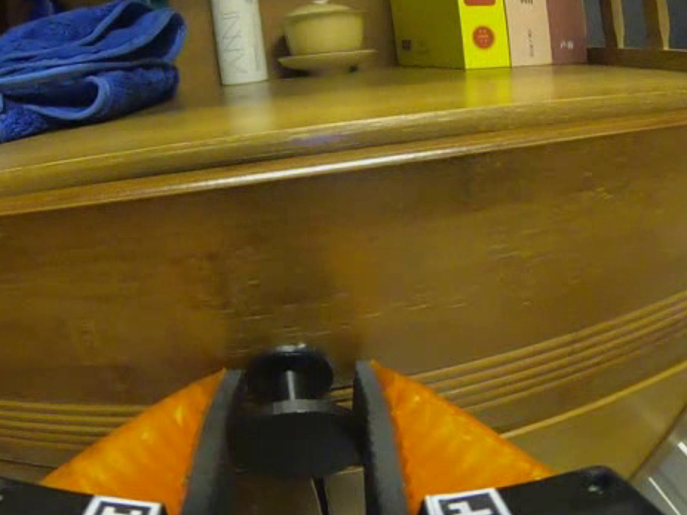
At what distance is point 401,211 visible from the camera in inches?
5.90

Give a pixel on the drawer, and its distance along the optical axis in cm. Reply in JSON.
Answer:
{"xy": [284, 285], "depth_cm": 15.5}

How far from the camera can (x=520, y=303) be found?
176 millimetres

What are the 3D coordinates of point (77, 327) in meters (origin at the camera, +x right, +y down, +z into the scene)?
(-0.090, 0.031, 0.150)

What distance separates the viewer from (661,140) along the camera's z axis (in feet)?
0.507

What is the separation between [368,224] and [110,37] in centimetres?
22.5

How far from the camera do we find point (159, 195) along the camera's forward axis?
0.134 m

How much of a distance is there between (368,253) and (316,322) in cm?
3.3

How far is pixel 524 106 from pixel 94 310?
16.7 cm

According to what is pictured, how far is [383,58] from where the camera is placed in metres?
0.465

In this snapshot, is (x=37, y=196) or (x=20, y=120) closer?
(x=37, y=196)

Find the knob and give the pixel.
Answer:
(291,410)

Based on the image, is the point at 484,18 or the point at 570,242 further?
the point at 484,18

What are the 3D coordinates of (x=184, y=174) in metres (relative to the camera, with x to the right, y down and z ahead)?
(-0.048, -0.028, 0.140)

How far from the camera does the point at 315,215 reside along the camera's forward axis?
146 mm

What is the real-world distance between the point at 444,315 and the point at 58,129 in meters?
0.218

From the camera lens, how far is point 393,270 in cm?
15.9

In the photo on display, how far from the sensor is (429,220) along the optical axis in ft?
0.503
